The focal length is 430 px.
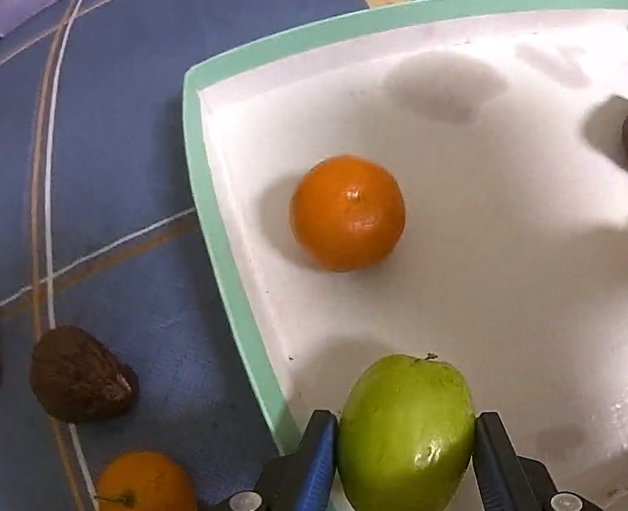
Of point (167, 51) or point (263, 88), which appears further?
point (167, 51)

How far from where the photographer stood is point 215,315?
0.16 meters

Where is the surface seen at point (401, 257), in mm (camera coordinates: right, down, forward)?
(32, 1, 154)

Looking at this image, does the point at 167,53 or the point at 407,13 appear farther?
the point at 167,53

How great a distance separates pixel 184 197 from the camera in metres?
0.18

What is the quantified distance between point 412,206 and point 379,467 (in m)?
0.10

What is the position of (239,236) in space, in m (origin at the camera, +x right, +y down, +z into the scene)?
(-0.029, -0.008, 0.163)

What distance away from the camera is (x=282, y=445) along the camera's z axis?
0.354 feet

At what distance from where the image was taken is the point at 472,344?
138mm

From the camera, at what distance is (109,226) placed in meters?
0.18

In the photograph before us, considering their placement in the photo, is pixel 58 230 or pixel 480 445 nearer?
pixel 480 445

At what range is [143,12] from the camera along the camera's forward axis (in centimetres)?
24.1

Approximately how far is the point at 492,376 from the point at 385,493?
0.204 feet

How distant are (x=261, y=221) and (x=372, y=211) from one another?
53 mm

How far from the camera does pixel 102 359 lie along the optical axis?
0.447 feet

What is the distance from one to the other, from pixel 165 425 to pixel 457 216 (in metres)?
0.14

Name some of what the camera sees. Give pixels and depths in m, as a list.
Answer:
- counter (129, 49): 0.224 m
- green apple (405, 439): 0.096 m

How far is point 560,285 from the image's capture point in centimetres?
14.2
